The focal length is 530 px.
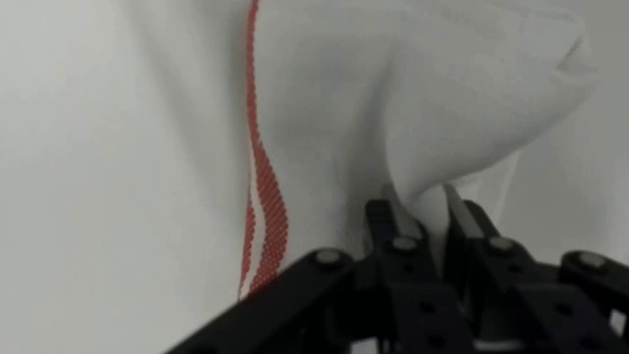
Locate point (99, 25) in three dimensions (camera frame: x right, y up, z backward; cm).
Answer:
(-7.6, 5.4, -18.8)

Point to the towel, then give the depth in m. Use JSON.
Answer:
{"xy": [320, 76], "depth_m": 0.162}

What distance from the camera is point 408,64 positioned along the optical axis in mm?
150

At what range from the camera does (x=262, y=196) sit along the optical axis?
0.179m

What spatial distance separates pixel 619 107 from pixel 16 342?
26.3 centimetres

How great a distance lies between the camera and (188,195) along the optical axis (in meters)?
0.206

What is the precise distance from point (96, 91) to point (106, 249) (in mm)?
65

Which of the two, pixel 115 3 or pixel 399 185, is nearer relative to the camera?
pixel 399 185

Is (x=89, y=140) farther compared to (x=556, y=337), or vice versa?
(x=89, y=140)

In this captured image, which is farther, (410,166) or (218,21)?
(218,21)

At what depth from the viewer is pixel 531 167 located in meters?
0.184

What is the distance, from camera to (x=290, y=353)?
100 millimetres

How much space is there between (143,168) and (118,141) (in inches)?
0.54

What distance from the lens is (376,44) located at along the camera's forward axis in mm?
154

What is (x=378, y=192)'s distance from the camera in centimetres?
16.3

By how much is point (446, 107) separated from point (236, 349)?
88mm

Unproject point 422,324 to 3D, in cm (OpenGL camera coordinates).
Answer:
(1.9, -2.6, -9.4)

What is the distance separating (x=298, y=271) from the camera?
11.6 centimetres
